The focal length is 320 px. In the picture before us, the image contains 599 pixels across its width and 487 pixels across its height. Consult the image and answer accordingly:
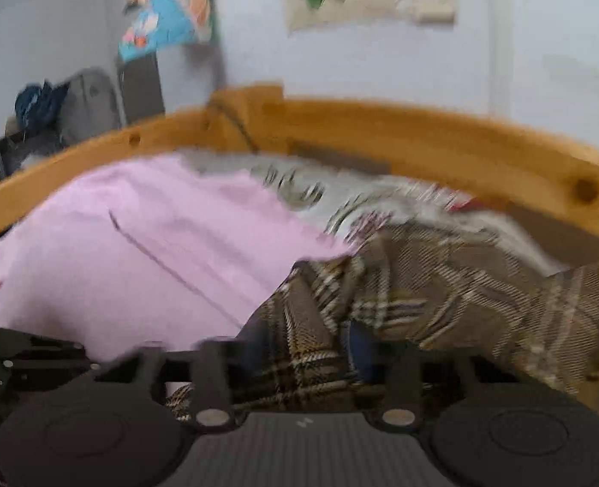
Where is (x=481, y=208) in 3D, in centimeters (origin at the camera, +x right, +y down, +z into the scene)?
(13.3, -2.6, 20.5)

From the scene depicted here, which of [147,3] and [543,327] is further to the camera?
[147,3]

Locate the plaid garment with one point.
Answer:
[431, 294]

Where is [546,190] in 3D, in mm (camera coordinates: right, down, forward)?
(172, -38, 170)

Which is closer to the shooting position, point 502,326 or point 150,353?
point 150,353

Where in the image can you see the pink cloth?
(153, 252)

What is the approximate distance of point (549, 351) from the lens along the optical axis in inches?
4.45

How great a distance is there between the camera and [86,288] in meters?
0.179

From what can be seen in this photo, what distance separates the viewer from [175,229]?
0.646 feet

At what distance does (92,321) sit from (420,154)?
278 millimetres

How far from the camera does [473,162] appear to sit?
0.210 metres

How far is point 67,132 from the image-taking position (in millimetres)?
1451

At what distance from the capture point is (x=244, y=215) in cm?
19.4

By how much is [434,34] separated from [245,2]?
35.4cm

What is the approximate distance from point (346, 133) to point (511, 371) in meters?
0.272

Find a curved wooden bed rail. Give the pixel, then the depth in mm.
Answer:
[431,132], 230 mm

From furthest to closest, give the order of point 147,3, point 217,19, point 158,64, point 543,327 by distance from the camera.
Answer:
point 158,64 > point 217,19 > point 147,3 > point 543,327

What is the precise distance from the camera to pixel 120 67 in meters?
1.383

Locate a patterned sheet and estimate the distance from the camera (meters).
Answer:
(324,192), 0.227 meters

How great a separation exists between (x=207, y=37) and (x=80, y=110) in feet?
5.103

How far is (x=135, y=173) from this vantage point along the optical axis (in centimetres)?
21.2
